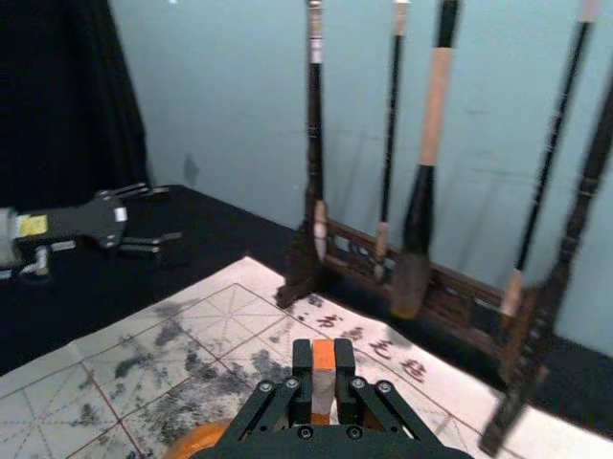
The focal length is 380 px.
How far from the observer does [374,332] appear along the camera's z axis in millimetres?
396

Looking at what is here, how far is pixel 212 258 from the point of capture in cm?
56.4

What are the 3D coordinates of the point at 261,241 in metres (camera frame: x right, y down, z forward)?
(-0.068, 0.019, 0.612)

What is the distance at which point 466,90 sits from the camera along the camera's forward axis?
0.386 m

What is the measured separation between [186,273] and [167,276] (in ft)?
0.085

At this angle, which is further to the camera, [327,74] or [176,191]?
[176,191]

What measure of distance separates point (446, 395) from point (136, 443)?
26.1 cm

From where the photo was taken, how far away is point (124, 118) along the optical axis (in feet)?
2.981

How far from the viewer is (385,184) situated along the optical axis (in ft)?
1.071

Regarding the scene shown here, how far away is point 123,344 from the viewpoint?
1.322ft

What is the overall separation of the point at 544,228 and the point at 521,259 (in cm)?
14.6

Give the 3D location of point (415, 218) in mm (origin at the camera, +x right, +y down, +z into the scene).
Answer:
(88, -9, 300)

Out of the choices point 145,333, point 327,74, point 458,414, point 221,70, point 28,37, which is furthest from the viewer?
point 28,37

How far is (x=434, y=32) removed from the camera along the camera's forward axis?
1.295 feet

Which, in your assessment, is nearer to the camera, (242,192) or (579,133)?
(579,133)

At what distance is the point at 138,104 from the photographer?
36.49 inches

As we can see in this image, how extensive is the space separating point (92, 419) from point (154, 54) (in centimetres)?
74.1

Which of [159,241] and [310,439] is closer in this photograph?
[310,439]

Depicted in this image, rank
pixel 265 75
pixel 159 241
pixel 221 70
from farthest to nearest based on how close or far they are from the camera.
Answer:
pixel 221 70
pixel 265 75
pixel 159 241

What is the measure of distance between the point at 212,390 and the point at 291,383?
24.2 cm

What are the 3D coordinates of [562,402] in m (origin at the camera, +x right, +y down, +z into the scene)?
(0.220, 0.147, 0.317)

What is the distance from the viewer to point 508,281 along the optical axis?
0.416m

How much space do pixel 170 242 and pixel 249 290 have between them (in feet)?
0.447
